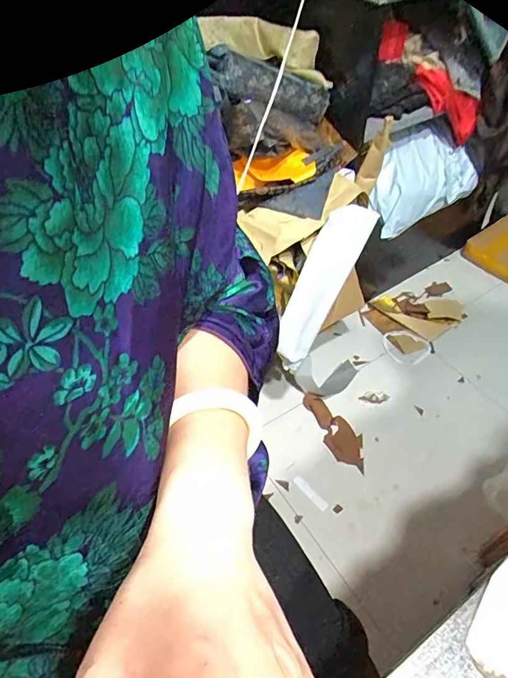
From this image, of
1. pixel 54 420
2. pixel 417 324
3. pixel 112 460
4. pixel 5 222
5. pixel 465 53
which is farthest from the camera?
pixel 417 324

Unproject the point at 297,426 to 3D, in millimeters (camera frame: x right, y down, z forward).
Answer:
(110, 223, 1153)

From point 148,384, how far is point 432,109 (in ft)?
3.218

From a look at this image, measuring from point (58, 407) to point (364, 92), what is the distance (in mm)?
959

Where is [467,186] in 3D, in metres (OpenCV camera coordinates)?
(0.503, -0.360, 1.070)

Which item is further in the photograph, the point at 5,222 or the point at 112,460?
the point at 112,460

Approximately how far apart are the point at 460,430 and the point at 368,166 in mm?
658

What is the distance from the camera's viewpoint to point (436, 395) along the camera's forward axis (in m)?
1.158

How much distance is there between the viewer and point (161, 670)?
17.4cm

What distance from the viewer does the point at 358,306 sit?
1.144m

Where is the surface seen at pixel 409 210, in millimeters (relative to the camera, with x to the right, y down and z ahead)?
(367, -302, 1069)

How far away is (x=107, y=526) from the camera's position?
24.8 cm

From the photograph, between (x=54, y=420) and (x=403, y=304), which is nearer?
(x=54, y=420)

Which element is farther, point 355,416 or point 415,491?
point 355,416

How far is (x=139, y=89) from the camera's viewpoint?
0.207 meters

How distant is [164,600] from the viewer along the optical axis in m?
0.197

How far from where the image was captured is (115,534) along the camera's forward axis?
0.253m

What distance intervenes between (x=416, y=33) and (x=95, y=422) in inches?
43.59

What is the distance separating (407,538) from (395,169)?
2.685 feet

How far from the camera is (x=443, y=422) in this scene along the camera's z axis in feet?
3.690

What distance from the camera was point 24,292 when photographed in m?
0.183

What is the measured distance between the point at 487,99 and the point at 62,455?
1171mm

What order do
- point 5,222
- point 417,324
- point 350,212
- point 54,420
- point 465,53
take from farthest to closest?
point 417,324 → point 465,53 → point 350,212 → point 54,420 → point 5,222
